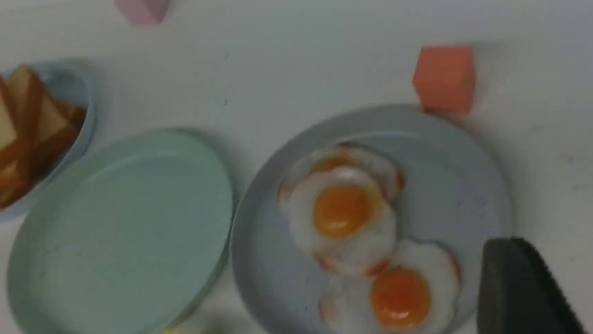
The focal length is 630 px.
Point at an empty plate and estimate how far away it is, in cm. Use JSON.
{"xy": [121, 233], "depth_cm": 48.5}
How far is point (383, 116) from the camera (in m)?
0.453
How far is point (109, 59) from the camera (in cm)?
61.4
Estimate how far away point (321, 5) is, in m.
0.564
